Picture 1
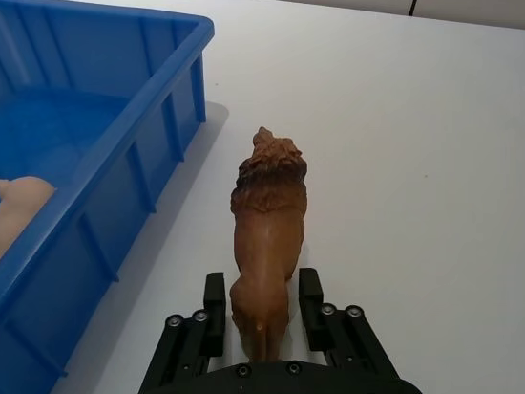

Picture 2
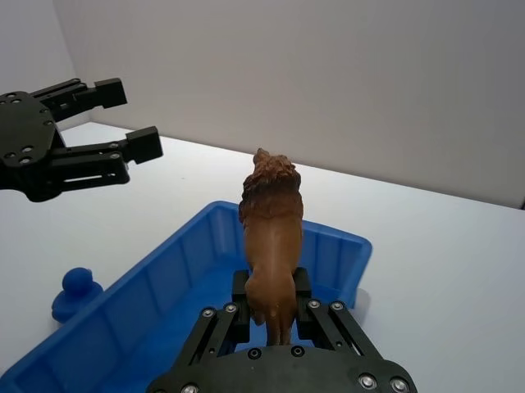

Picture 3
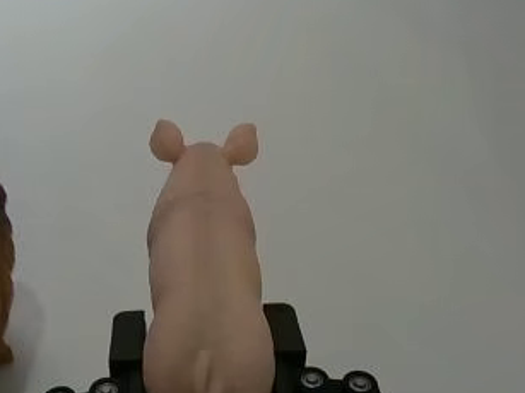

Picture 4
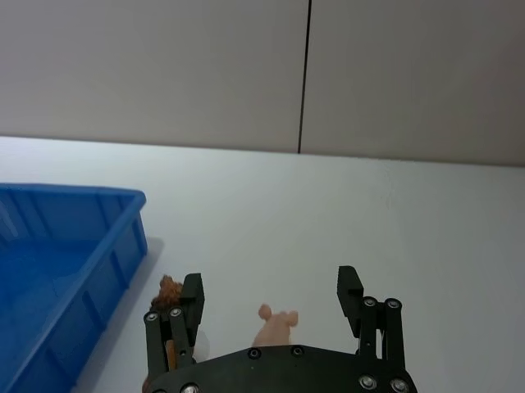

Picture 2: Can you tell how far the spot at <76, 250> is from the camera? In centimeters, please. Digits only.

41.7

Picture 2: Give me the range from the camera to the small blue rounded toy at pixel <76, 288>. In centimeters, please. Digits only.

31.7

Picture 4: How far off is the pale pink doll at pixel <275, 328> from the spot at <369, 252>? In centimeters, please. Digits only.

14.8

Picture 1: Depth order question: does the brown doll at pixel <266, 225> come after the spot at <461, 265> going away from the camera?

no

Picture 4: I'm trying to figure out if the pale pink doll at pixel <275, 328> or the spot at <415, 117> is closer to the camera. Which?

pale pink doll at pixel <275, 328>

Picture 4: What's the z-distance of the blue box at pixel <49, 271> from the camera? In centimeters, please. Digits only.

33.0

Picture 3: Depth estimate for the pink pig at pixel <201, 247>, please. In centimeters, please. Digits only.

16.1

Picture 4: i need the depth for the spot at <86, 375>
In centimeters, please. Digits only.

24.7

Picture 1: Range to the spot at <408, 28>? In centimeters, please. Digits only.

41.1

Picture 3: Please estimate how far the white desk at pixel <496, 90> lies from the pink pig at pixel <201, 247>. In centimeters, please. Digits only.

28.2

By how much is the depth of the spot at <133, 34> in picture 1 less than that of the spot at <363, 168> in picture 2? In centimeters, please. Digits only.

28.4

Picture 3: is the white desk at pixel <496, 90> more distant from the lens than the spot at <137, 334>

yes

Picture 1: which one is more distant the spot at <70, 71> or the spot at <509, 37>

spot at <509, 37>

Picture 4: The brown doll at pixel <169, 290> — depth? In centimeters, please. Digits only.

22.9

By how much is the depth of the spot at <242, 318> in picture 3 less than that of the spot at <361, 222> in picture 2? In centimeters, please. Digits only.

28.2

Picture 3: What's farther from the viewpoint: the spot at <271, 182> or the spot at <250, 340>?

spot at <271, 182>

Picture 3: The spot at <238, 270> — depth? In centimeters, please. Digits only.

16.0

